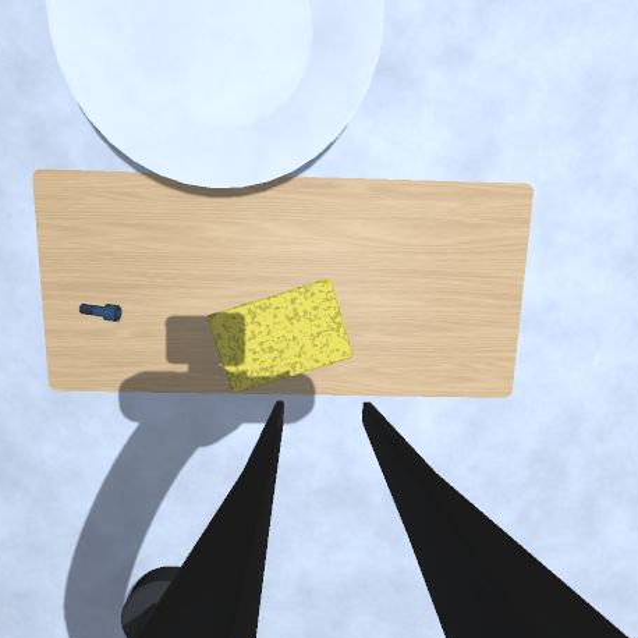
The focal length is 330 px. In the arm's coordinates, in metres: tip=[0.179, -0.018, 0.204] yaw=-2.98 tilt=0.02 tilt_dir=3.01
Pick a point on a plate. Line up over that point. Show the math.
Plate: at (218, 80)
Spot straight below the gripper: (308, 348)
Gap right in the image ≈ -0.082 m
Gap up in the image ≈ 0.226 m
Image right, in the arm's axes = (cos(yaw), sin(yaw)) = (cos(-2.98), sin(-2.98)) = (-0.987, -0.161)
Image up, in the arm's axes = (-sin(yaw), cos(yaw)) = (0.161, -0.987)
Move = gap right · image right + gap up · image up = -0.082 · (-0.987, -0.161) + 0.226 · (0.161, -0.987) = (0.117, -0.210) m
Goal = tip + move = (0.179, -0.018) + (0.117, -0.210) = (0.296, -0.228) m
Distance to move = √(0.117² + (-0.210)²) = 0.240 m
Lined up before moving (within 0.02 m)? 0.240 ≥ 0.02, so no
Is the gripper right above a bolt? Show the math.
Bolt: at (98, 311)
Spot straight below the gripper: (308, 348)
Gap right in the image ≈ -0.190 m
Gap up in the image ≈ 0.027 m
Image right, in the arm's axes = (cos(yaw), sin(yaw)) = (cos(-2.98), sin(-2.98)) = (-0.987, -0.161)
Image up, in the arm's axes = (-sin(yaw), cos(yaw)) = (0.161, -0.987)
Move = gap right · image right + gap up · image up = -0.190 · (-0.987, -0.161) + 0.027 · (0.161, -0.987) = (0.192, 0.004) m
Goal = tip + move = (0.179, -0.018) + (0.192, 0.004) = (0.371, -0.014) m
Distance to move = √(0.192² + 0.004²) = 0.192 m
Lined up (within 0.02 m)? 0.192 ≥ 0.02, so no
